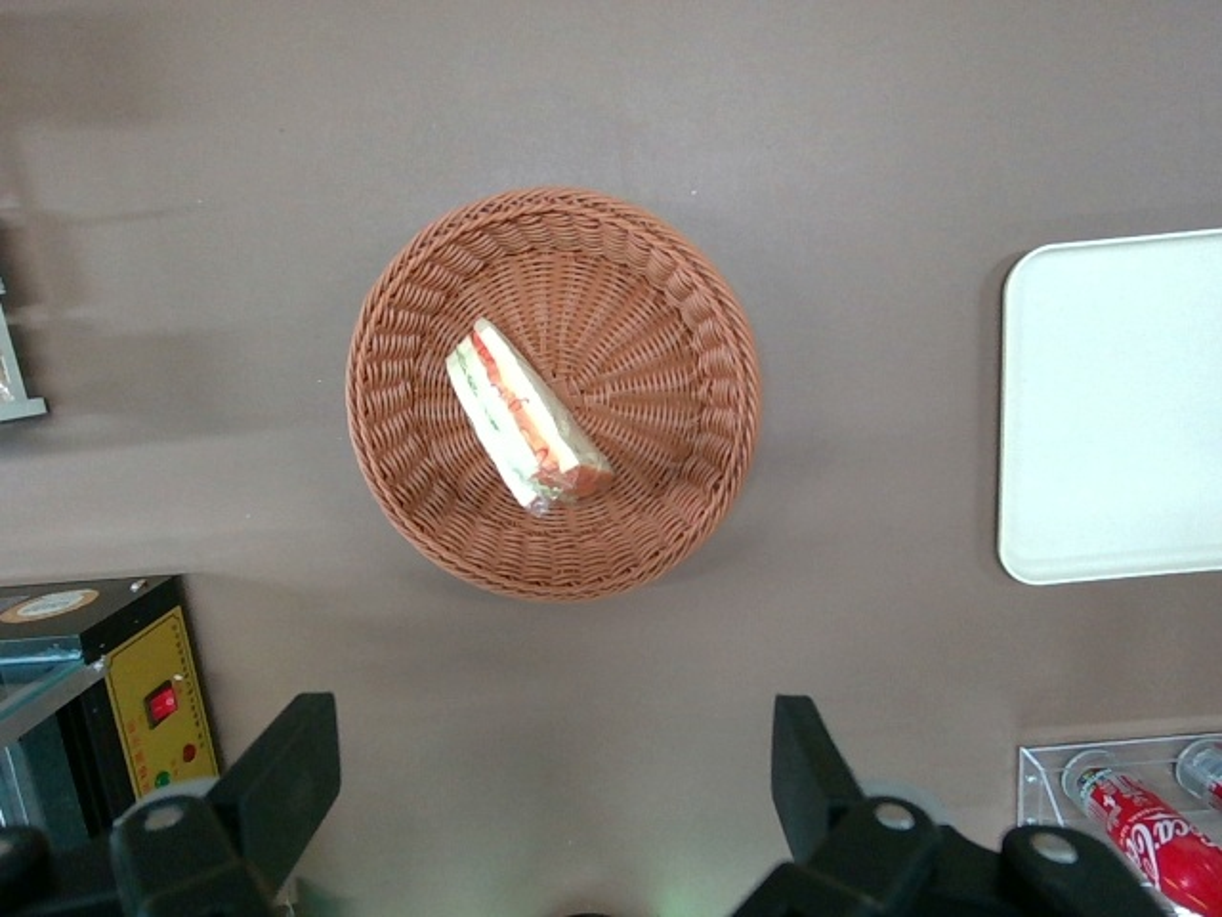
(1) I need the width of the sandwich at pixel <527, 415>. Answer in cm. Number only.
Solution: 5.7
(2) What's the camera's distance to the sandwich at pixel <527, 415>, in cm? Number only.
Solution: 48.3
